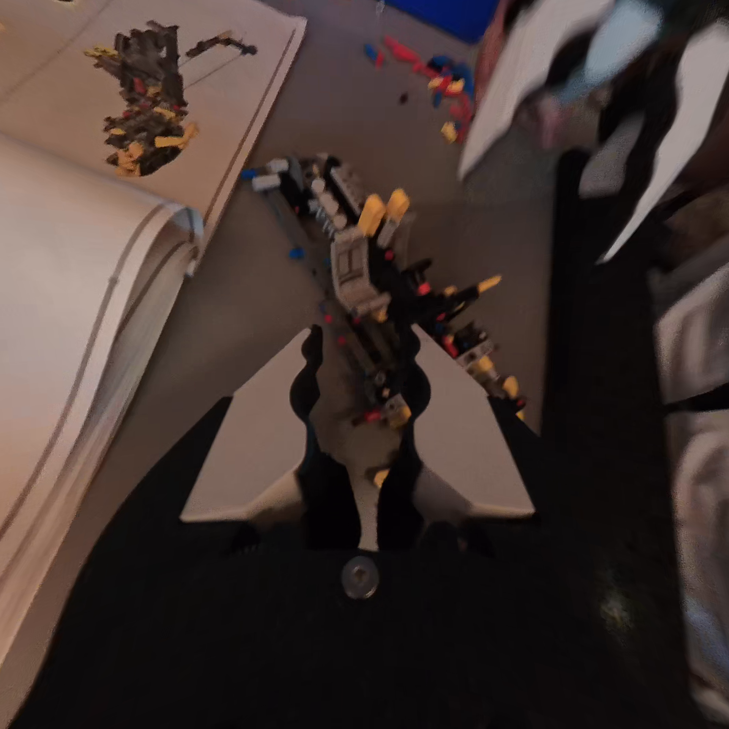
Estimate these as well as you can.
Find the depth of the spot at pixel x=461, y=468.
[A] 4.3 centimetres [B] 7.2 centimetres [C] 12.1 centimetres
[B]
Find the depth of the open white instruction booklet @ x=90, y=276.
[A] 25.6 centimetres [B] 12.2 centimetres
[B]
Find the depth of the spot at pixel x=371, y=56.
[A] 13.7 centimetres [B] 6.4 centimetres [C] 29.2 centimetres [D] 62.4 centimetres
[C]
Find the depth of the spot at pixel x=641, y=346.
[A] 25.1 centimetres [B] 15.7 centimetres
[A]
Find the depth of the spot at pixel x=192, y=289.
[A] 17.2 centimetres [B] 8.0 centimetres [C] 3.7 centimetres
[A]
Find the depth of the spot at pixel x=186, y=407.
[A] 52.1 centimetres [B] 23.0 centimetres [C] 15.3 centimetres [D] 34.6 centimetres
[C]
